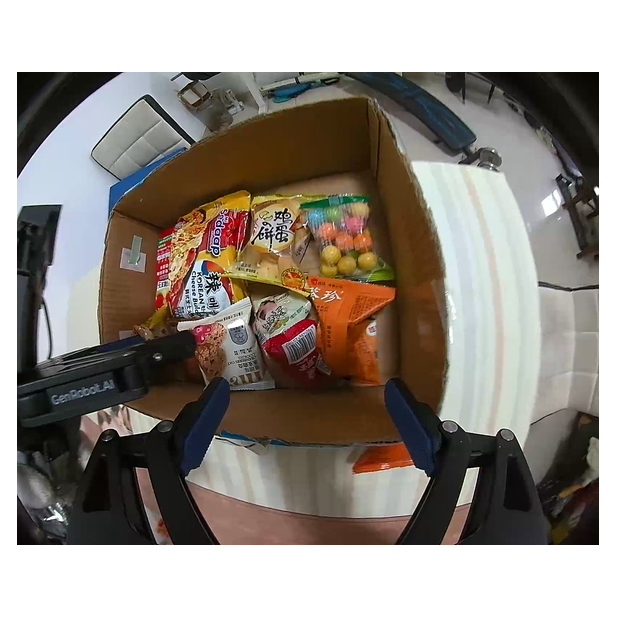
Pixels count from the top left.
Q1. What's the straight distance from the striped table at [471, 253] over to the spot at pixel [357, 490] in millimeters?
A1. Estimated: 332 millimeters.

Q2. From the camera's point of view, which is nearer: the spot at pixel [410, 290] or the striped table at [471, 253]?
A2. The closer one is the spot at pixel [410, 290].

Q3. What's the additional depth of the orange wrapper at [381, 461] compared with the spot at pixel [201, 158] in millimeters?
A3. It's 31 millimeters farther away.

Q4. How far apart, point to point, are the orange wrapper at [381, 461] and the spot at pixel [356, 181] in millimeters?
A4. Roughly 307 millimeters.

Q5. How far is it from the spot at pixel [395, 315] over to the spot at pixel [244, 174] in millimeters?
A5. About 216 millimeters.

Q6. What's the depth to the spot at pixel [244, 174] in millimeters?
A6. It's roughly 201 millimeters from the lens.

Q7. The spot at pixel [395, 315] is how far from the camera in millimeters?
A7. 199 millimeters.

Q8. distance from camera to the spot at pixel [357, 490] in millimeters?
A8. Somewhere near 232 millimeters.

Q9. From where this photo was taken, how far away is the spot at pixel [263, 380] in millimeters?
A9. Its depth is about 210 millimeters.

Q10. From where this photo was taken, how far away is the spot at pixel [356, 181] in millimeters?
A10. I'd say 216 millimeters.

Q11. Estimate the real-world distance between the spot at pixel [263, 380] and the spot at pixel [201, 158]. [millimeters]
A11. About 234 millimeters, straight-line.

